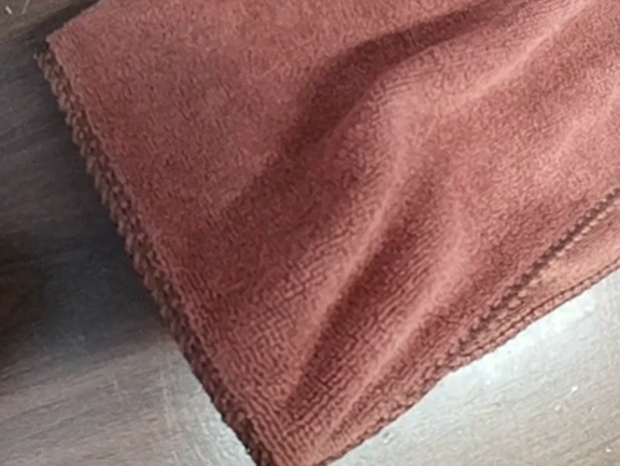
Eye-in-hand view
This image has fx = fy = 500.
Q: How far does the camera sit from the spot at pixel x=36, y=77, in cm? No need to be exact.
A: around 13cm
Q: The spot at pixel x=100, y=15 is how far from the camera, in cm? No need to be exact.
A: around 12cm
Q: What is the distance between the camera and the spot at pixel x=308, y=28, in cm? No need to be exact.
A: around 13cm
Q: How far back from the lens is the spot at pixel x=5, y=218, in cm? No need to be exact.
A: around 13cm
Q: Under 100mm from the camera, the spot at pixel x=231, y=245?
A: no
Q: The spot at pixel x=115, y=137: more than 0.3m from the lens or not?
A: no
